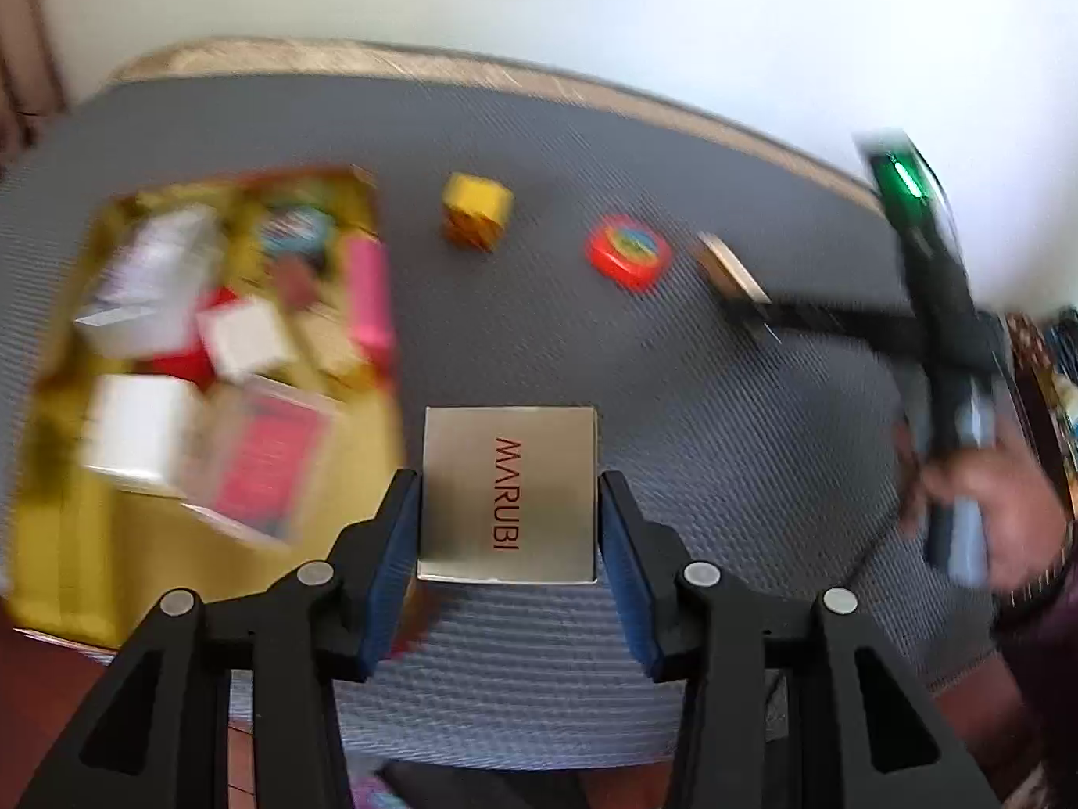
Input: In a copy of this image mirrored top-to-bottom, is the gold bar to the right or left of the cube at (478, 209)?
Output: Right.
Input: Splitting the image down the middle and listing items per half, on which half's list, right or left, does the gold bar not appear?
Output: Left.
